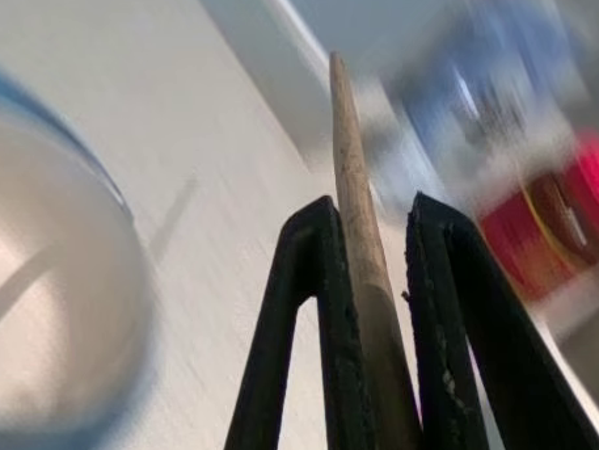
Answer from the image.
* **Euclidean the surface at (462, 5)–the surface at (300, 407):** 28.6cm.
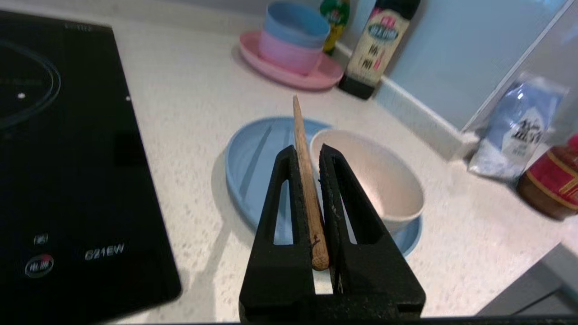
* **Euclidean the plain off-white round bowl at (375, 180)–the surface at (528, 138):** 30.7cm.
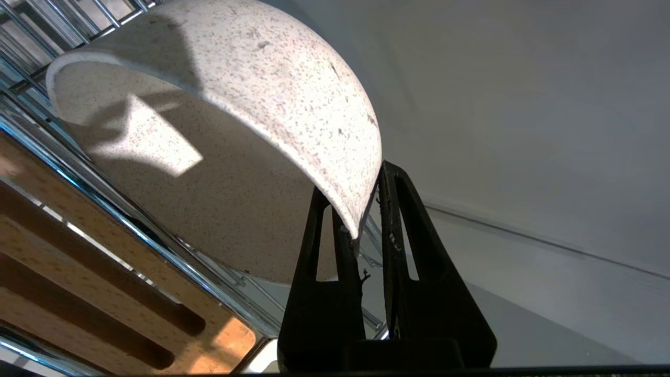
* **Euclidean the surface at (607, 347)–the surface at (608, 324):** 1.4cm.
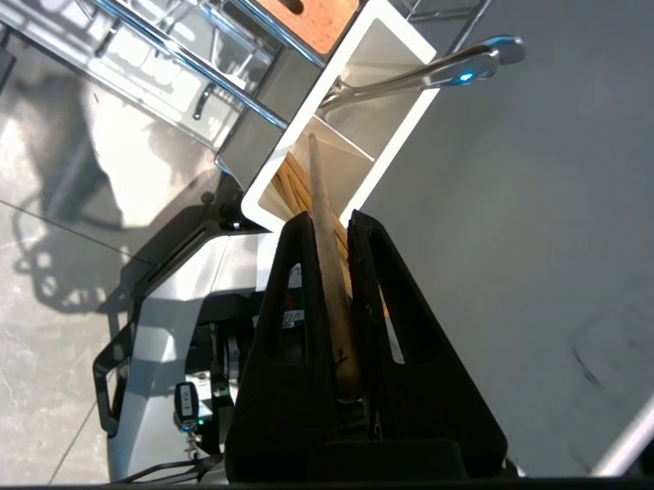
* **Euclidean the surface at (0, 297)–the white caddy at (399, 41):** 87.7cm.
